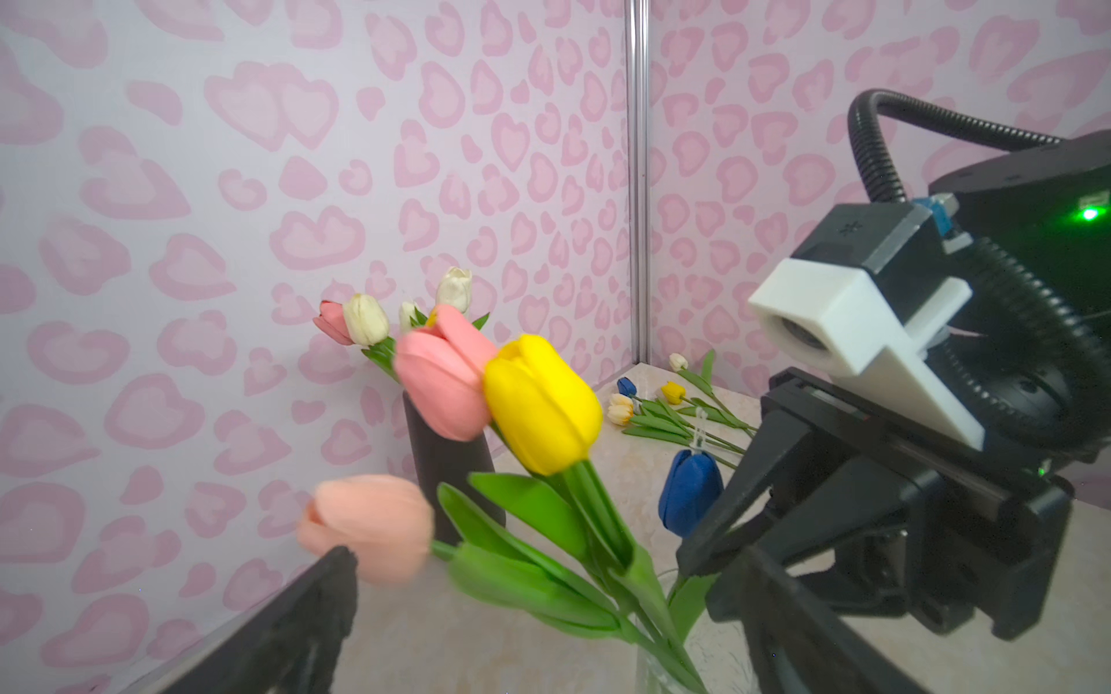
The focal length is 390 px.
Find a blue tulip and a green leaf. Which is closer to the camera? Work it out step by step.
Blue tulip: pixel (692, 490), depth ~ 20.1 cm
Green leaf: pixel (712, 355), depth ~ 79.9 cm
Comparison: 20.1 < 79.9
Closer to the camera: blue tulip
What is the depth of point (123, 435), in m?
0.375
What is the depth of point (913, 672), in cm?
33.1
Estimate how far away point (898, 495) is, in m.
0.131
